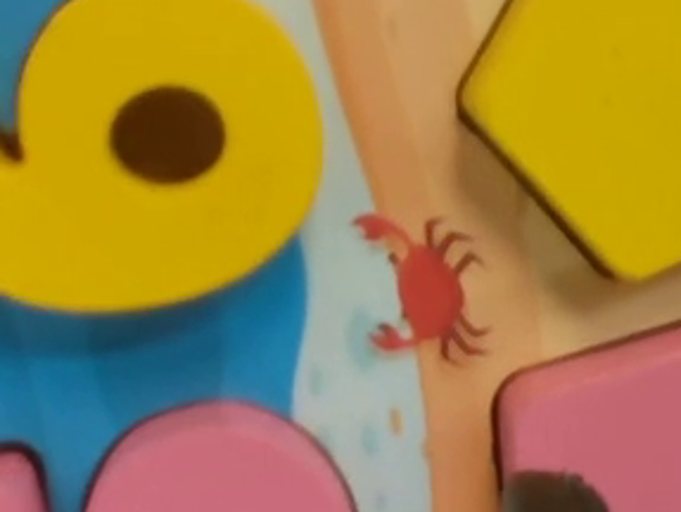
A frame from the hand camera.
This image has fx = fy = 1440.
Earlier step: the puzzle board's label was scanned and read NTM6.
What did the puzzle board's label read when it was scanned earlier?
The label read NTM6.
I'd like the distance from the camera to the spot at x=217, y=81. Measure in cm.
12.5 centimetres
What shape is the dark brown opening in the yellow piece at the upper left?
A rounded oval
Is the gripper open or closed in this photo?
It can't be told from this photo, because the gripper's jaws aren't clearly in view.
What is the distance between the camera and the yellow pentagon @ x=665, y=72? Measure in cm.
12.7 centimetres
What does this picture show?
It is a close-up of yellow and pink puzzle-like pieces on a board printed with a beach scene, including a red crab beside blue water.
